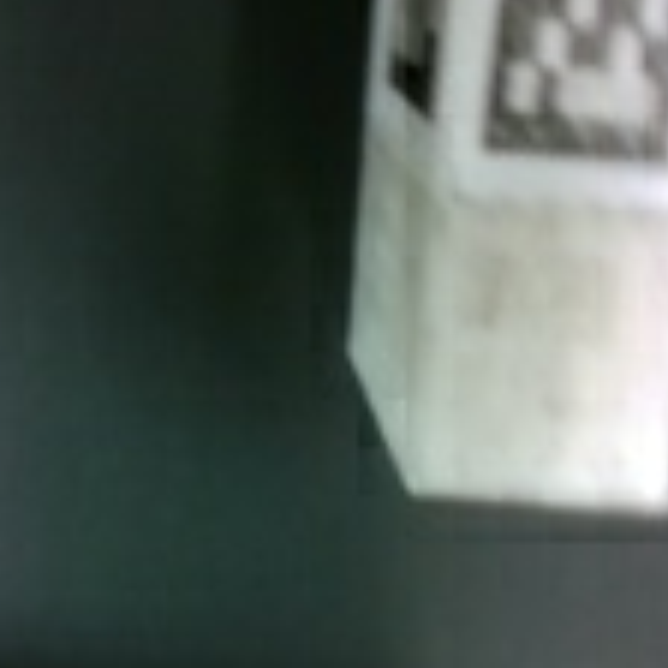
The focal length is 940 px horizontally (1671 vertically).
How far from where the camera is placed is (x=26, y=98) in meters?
0.116

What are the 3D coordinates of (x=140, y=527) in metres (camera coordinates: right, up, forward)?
(-0.027, -0.015, 0.128)

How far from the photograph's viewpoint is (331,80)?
12.4 cm

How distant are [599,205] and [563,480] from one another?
0.017 m

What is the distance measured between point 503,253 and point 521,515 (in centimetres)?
4.6

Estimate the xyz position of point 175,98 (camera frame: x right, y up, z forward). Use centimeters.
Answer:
(-2.0, 1.7, 12.0)

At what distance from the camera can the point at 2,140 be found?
0.382 ft

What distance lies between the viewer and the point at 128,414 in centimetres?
12.5

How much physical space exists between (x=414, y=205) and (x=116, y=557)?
2.06 inches

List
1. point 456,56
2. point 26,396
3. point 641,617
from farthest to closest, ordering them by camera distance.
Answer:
point 641,617 → point 26,396 → point 456,56

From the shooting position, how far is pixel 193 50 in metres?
0.120

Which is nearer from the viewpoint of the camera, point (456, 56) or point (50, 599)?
point (456, 56)

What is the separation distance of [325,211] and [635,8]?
0.043 metres

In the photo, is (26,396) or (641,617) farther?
(641,617)

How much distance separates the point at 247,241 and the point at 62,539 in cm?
3.4

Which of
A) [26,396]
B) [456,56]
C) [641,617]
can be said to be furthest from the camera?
[641,617]

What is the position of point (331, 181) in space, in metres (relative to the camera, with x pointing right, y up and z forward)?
(0.000, 0.011, 0.126)

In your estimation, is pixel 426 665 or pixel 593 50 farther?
pixel 426 665

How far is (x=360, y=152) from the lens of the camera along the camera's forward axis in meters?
0.126

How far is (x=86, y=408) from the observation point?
12.4cm

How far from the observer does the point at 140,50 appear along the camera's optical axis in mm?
118

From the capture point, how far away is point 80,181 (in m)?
0.119
